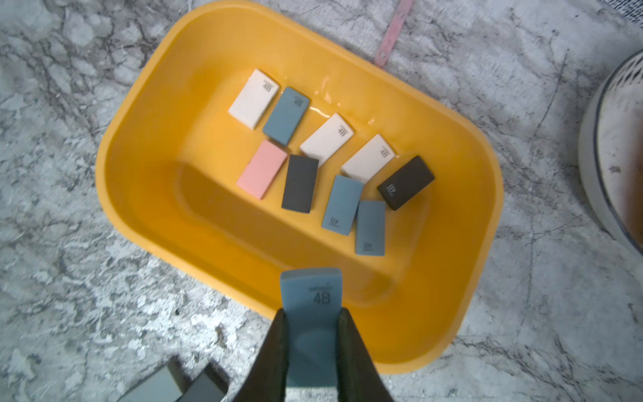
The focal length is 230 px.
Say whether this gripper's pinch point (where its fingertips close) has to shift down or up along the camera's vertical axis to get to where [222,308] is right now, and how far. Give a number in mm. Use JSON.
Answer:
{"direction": "down", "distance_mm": 39}

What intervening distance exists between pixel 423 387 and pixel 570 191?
0.230 metres

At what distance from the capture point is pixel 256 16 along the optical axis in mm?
158

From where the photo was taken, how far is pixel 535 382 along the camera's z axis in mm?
202

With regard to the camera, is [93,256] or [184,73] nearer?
[184,73]

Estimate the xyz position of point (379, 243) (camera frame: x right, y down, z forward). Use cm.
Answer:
(5.7, 3.8, 19.4)

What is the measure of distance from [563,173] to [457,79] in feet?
0.454

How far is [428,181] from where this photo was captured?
199 millimetres

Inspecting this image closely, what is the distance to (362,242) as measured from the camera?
19.4cm

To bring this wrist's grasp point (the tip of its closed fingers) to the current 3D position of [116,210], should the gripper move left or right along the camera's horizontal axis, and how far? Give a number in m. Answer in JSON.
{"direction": "left", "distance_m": 0.117}

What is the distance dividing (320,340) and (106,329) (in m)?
0.204

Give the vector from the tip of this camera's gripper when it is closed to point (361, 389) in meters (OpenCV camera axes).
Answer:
(0.012, -0.004, -0.037)

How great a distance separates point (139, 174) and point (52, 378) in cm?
17.4

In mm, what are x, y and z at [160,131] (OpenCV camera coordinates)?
(-115, -45, 170)

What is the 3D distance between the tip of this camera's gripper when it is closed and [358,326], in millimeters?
90

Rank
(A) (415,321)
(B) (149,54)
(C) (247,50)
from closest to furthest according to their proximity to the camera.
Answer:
(A) (415,321), (C) (247,50), (B) (149,54)

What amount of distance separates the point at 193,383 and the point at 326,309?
165 mm

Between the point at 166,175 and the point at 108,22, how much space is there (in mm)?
164

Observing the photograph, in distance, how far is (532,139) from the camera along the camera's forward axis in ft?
0.755

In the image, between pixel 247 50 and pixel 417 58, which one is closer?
pixel 247 50

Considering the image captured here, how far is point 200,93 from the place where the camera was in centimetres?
19.3

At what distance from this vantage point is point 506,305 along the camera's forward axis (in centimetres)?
20.8

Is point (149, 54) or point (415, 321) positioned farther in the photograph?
point (149, 54)

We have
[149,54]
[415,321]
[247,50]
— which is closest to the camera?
[415,321]

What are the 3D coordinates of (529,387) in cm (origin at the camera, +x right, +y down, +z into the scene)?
(19.3, 16.0, 20.1)

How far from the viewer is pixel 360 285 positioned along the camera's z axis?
20.0 centimetres

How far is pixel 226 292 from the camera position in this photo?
0.132 meters
